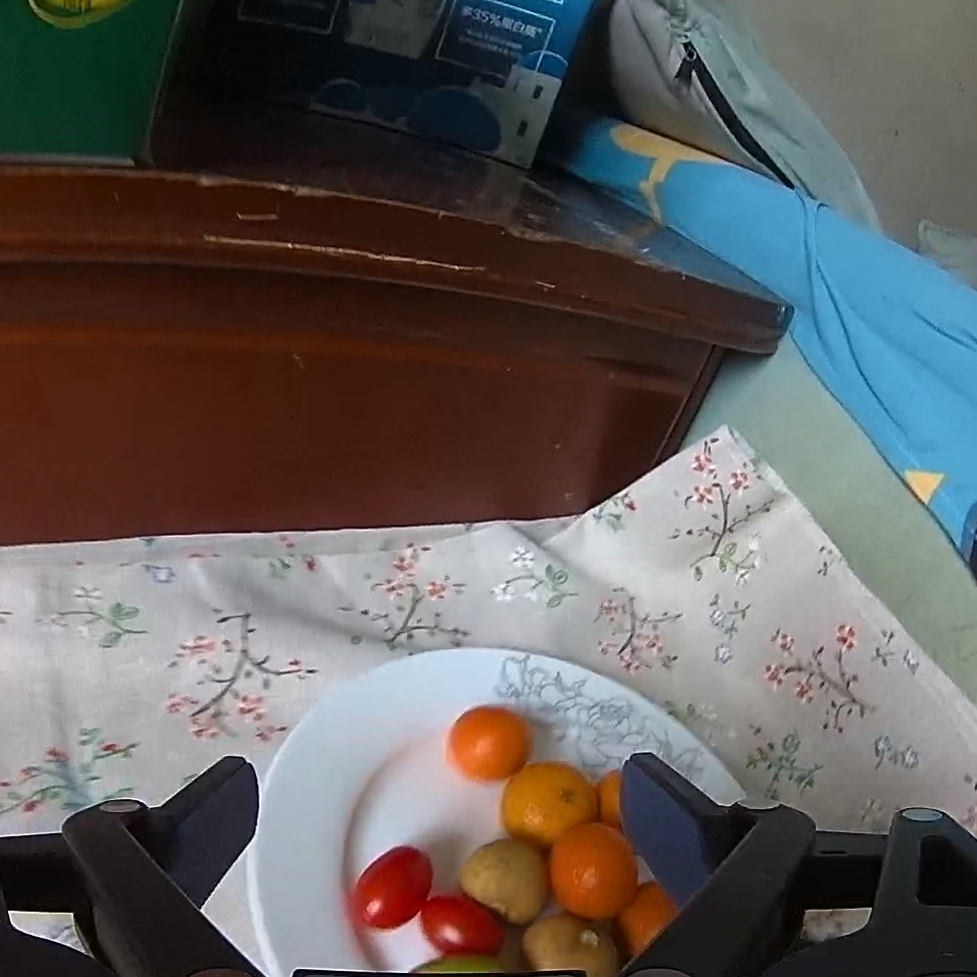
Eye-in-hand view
Toward the blue box located at <421, 5>: must the brown wooden cabinet located at <200, 397> shift left or right in the frame?
(A) left
(B) right

B

If the robot picked up the tomatoes and set it down at the blue box located at <421, 5>, would the object move farther from the camera or closer to the camera?
(A) farther
(B) closer

A

Seen from the wrist camera, is moving the brown wooden cabinet located at <200, 397> toward the tomatoes a move to the right or to the left?
(A) left
(B) right

B

Does one of the tomatoes come in wider than 40 mm?
(A) No
(B) Yes

A

Does the tomatoes need to move down or up in the image so that it reaches the blue box located at <421, 5>?
(A) down
(B) up

B

